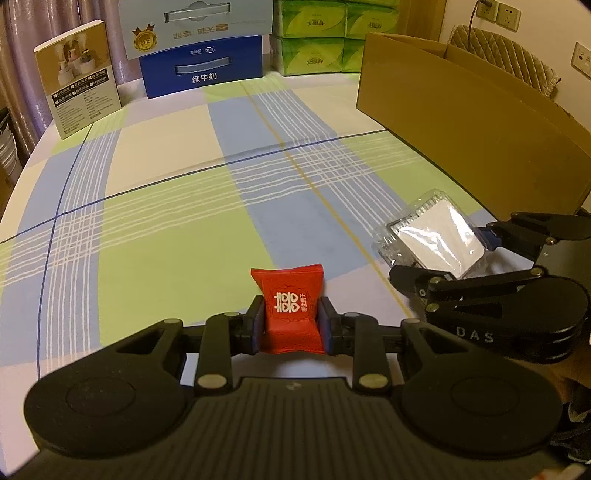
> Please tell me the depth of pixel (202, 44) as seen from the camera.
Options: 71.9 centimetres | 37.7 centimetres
37.7 centimetres
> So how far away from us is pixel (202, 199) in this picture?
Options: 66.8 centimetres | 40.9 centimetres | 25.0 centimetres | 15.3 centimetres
25.0 centimetres
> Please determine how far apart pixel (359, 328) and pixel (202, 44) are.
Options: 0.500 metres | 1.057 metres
0.500 metres
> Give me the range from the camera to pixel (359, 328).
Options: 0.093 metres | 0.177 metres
0.093 metres
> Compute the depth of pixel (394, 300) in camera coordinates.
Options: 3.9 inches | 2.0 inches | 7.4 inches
7.4 inches
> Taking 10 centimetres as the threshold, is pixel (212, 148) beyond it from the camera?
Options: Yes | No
Yes
